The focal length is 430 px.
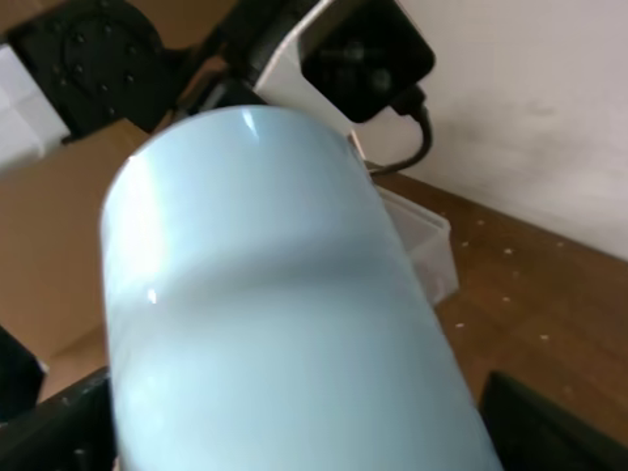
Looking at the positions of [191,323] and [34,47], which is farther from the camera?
[34,47]

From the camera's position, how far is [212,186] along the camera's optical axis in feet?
0.287

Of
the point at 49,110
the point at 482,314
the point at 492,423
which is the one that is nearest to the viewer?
the point at 492,423

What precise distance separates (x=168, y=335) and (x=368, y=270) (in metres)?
0.039

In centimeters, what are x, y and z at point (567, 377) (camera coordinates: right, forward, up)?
(23.3, 39.8, -13.1)

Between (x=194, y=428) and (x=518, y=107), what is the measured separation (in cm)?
53.1

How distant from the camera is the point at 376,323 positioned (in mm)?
75

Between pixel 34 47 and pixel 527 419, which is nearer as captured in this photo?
pixel 527 419

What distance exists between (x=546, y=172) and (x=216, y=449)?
21.58 inches

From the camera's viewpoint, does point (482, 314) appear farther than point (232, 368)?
Yes

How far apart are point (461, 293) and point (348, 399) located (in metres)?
0.503

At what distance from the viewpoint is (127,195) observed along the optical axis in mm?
96

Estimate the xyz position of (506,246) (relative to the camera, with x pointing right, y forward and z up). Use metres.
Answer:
(0.255, 0.571, -0.015)

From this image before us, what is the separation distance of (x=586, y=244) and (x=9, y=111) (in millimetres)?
576

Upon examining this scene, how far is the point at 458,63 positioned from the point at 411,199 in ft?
0.892

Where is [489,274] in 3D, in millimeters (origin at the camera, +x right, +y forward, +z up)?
(221, 543, -49)

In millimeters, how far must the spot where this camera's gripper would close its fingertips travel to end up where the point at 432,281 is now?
450

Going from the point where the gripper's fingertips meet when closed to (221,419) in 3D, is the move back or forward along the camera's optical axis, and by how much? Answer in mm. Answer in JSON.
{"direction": "back", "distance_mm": 29}

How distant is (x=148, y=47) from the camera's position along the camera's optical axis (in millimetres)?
206

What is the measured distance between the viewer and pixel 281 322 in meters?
0.072

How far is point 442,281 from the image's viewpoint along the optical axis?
1.737 ft

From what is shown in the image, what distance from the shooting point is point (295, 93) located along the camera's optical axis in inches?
7.15

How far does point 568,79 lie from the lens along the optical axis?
0.419 metres

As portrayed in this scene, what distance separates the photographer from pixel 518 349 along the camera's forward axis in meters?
0.440

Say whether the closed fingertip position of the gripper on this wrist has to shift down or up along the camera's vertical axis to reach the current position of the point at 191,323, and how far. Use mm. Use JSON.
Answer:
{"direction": "up", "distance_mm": 19}

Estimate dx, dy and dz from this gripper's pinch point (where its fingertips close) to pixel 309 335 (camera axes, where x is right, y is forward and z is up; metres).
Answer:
(0.003, -0.024, 0.018)

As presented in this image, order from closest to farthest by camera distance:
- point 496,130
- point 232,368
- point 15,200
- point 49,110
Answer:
point 232,368 → point 49,110 → point 496,130 → point 15,200
